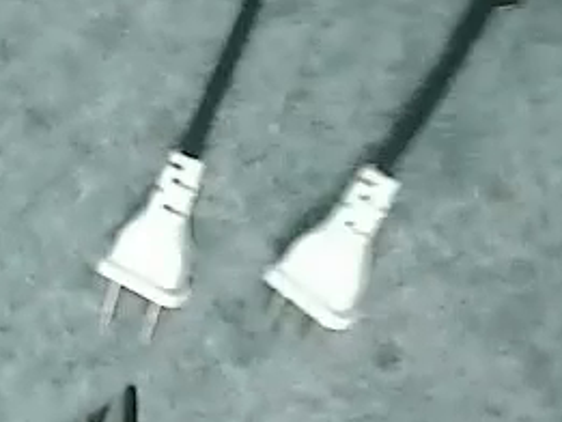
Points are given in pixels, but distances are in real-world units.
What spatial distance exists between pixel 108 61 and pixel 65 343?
0.259 feet

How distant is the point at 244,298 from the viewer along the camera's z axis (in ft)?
0.84

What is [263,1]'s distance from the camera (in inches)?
9.61

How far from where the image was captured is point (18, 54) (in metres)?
0.26

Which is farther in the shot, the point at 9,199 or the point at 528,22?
the point at 9,199

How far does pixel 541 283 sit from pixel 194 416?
9.8cm

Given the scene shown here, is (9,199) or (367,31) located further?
(9,199)

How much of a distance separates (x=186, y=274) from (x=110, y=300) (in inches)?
0.91

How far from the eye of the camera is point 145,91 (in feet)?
0.84

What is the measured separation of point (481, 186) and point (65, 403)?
0.13 meters

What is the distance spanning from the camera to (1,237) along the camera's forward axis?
27.1 cm

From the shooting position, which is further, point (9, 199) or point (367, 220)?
point (9, 199)

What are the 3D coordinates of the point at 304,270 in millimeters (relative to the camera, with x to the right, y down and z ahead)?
(6, 15, 239)

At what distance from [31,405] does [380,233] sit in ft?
0.37

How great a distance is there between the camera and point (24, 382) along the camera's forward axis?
0.28 meters

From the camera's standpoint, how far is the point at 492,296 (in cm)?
23.8

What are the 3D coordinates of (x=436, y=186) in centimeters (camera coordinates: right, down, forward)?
(3.8, -0.6, 23.8)

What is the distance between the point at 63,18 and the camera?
0.26 meters

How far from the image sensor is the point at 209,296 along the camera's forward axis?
25.7cm

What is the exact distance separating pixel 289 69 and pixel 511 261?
72 mm

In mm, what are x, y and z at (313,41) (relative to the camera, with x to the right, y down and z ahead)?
(8, -42, 242)
